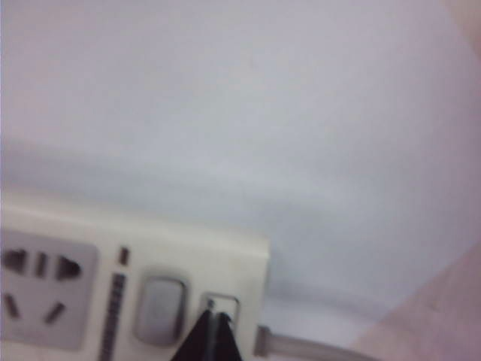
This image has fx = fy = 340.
Prompt: Can you estimate how long the button at x=161, y=307 is in meters?
Response: ~0.022 m

Prompt: Need depth of the button at x=161, y=307 from the camera. Give it in meters.
Response: ~0.112 m

Prompt: How much jaw opening does the button at x=161, y=307 require in meters?
Response: ~0.014 m

Prompt: If you measured straight from the power strip at x=104, y=285 to the button at x=161, y=307 with a ruler, what would you get in meters?
Response: ~0.020 m

